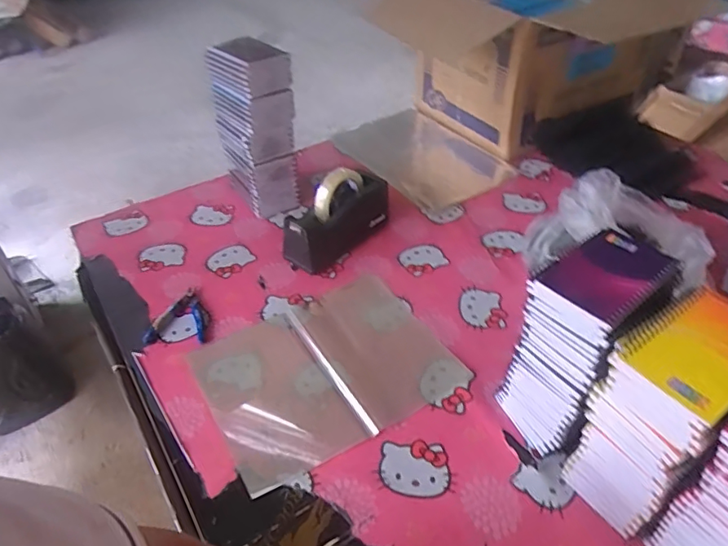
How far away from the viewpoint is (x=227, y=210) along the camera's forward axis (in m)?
1.06

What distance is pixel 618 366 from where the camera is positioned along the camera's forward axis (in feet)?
1.56

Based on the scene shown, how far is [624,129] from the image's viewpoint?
1.15 meters

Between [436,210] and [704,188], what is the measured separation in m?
0.57

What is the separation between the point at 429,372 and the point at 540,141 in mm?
706

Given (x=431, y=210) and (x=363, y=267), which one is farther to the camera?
(x=431, y=210)

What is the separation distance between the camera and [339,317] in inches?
32.43

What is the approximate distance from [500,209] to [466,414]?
48.4 centimetres

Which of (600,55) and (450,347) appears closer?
(450,347)

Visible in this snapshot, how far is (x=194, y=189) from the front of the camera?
3.770 feet

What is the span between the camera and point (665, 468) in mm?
474

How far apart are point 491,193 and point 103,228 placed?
2.524 feet

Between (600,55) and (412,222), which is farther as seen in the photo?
(600,55)

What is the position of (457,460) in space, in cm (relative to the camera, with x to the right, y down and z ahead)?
(11.3, 22.6, 64.1)

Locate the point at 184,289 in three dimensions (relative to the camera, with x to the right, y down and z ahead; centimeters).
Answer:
(-30.3, 2.8, 89.8)

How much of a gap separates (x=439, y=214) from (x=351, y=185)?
19.6 centimetres

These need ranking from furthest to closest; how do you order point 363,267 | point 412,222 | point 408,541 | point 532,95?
1. point 532,95
2. point 412,222
3. point 363,267
4. point 408,541

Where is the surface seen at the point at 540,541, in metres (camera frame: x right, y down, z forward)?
(0.189, 0.286, 0.567)

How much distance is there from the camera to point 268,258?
0.93 metres

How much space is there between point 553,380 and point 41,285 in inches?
91.99

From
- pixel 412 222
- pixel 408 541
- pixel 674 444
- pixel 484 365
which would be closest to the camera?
pixel 674 444

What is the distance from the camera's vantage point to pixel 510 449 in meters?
0.65

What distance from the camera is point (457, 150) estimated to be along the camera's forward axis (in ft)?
4.21
